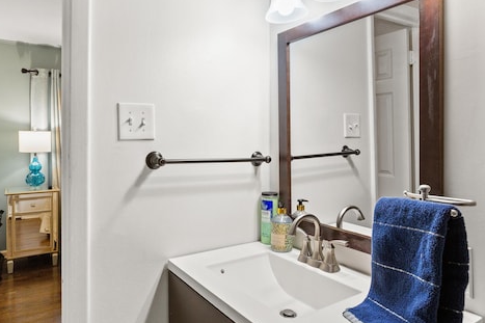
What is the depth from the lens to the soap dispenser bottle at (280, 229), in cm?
127.6
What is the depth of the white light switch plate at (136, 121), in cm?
115.4
